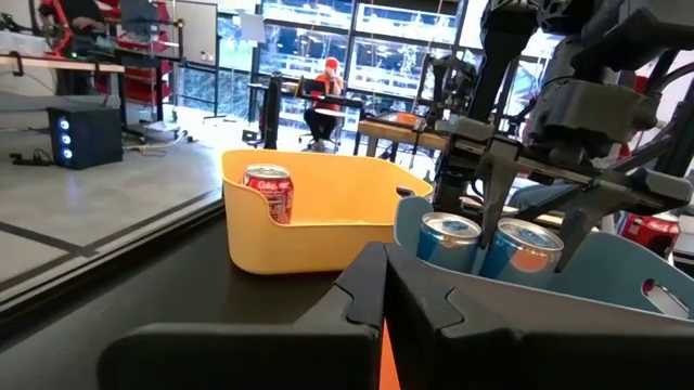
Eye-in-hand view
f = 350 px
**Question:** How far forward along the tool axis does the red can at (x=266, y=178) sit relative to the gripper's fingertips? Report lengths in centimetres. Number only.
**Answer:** 29.2

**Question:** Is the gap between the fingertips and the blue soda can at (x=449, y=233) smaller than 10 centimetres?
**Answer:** No.

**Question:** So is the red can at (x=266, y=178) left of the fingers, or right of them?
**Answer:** left

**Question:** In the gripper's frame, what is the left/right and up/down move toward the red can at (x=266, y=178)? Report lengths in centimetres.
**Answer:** left 10.9, down 6.1

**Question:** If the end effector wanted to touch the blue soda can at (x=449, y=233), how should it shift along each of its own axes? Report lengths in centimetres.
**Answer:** right 7.3, down 7.5, forward 17.5

